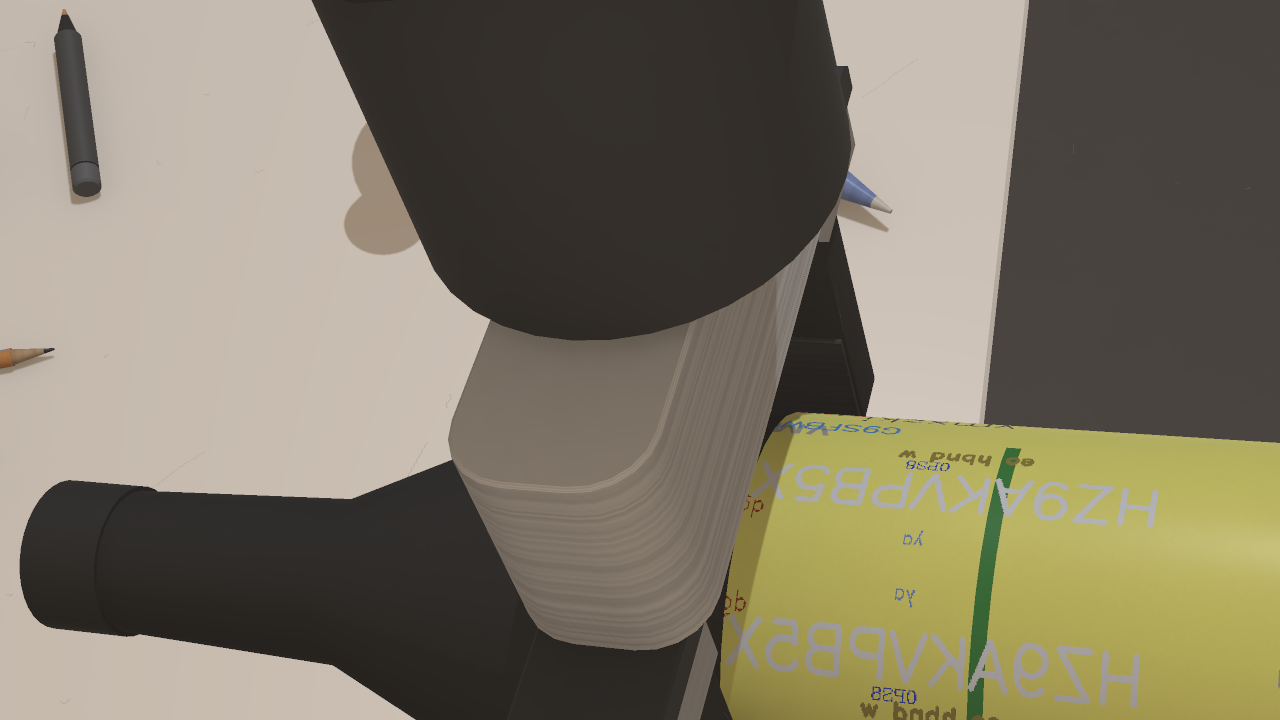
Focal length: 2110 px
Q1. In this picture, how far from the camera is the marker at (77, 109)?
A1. Around 0.920 m.

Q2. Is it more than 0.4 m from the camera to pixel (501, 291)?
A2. No.

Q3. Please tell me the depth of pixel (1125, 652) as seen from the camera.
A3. Around 0.319 m.

